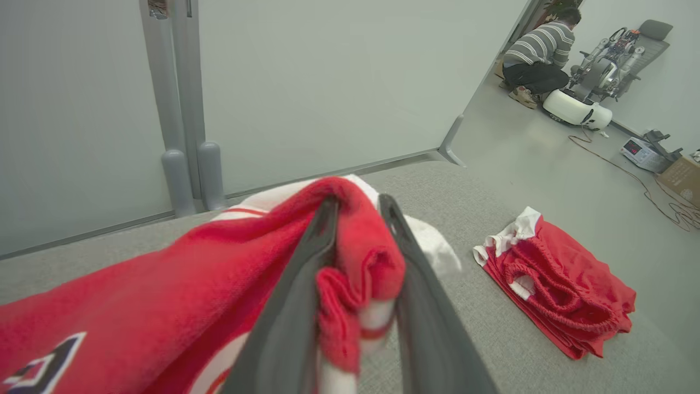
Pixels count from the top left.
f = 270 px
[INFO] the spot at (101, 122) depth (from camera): 37.7 centimeters
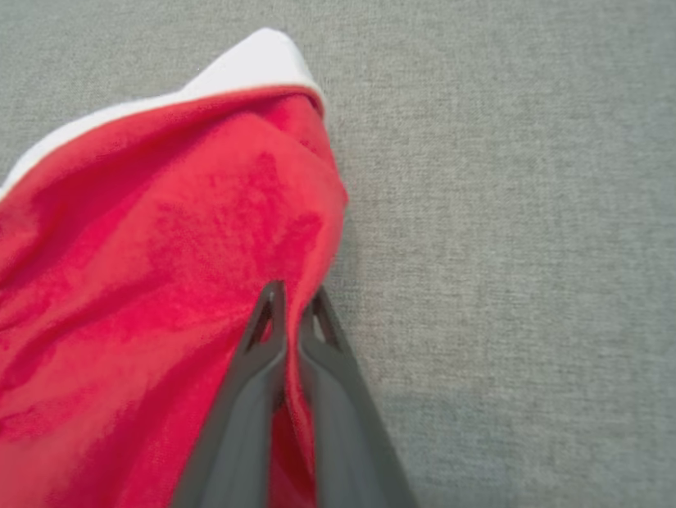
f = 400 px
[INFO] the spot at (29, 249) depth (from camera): 12.6 centimeters
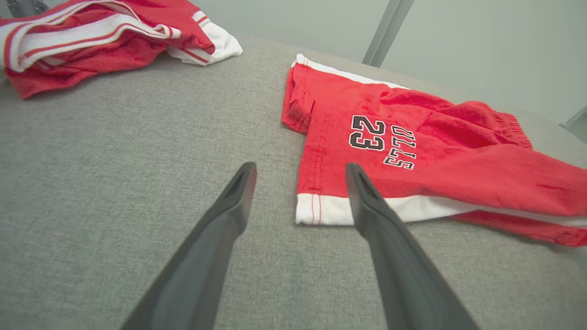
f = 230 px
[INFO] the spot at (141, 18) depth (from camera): 23.4 centimeters
